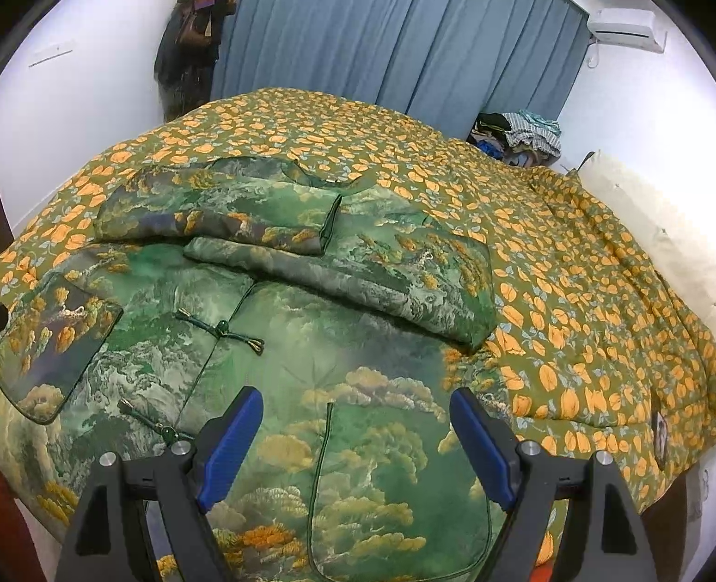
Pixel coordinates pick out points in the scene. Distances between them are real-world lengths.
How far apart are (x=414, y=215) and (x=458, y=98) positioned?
2.045m

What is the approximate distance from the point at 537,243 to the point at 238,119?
0.983 metres

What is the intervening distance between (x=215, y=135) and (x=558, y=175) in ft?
4.762

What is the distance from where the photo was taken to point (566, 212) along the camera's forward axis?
3.156ft

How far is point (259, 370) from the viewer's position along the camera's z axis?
19.3 centimetres

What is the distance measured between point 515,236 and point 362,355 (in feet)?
2.161

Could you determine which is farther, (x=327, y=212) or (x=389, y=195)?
(x=389, y=195)

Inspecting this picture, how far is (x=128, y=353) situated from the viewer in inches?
6.38

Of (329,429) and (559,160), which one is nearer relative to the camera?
(329,429)

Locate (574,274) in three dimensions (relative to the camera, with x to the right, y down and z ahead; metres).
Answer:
(0.618, -0.058, 0.636)

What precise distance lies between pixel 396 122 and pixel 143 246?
1331mm

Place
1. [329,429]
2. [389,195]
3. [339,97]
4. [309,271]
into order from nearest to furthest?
[329,429] → [309,271] → [389,195] → [339,97]

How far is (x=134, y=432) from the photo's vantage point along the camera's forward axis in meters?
0.123

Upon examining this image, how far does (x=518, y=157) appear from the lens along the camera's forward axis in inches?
75.23

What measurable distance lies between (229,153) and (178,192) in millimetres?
255

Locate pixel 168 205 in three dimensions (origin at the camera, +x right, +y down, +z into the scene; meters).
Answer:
(-0.235, -0.112, 0.284)

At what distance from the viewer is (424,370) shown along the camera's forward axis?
9.34 inches

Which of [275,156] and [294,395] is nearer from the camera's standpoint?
[294,395]

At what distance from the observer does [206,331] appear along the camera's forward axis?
0.663ft

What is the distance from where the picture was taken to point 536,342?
361 millimetres

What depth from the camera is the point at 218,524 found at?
10.5 cm

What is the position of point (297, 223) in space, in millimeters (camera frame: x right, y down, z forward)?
(-68, -77, 310)

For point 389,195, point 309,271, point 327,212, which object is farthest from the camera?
point 389,195
